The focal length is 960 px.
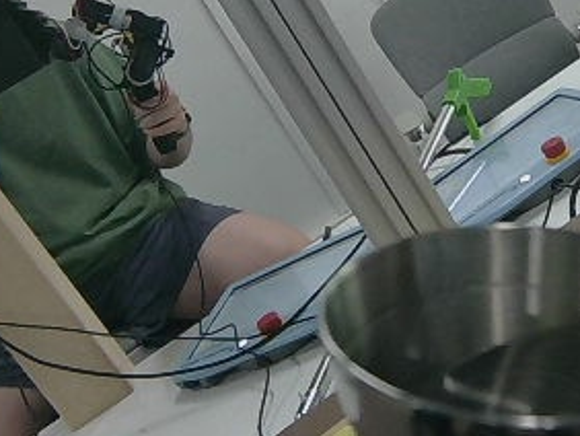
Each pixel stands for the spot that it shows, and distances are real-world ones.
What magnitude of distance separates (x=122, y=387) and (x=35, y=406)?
0.823 feet

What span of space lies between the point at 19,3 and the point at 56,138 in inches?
18.46

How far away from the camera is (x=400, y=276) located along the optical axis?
0.736 feet

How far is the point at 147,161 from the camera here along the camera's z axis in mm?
1789

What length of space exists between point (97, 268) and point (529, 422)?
61.40 inches

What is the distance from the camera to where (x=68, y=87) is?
5.674 feet

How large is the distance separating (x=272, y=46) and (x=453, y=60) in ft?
5.677

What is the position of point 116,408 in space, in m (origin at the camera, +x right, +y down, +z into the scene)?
(-0.226, 0.250, 1.354)

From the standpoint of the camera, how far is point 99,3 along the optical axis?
4.305 ft

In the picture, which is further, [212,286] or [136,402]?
[212,286]

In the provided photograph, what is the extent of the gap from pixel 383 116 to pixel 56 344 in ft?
2.521

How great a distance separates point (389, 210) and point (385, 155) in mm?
42

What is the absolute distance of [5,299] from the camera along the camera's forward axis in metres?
1.317

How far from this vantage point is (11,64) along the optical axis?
125.7cm

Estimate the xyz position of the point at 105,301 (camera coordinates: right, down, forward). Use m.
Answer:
(-0.299, 0.134, 1.669)

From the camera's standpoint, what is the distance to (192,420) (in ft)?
3.836

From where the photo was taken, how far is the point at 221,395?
1.175 m

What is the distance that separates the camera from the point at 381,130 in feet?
2.313

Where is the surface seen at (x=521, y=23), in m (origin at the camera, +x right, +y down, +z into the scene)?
(0.572, -0.482, 2.304)
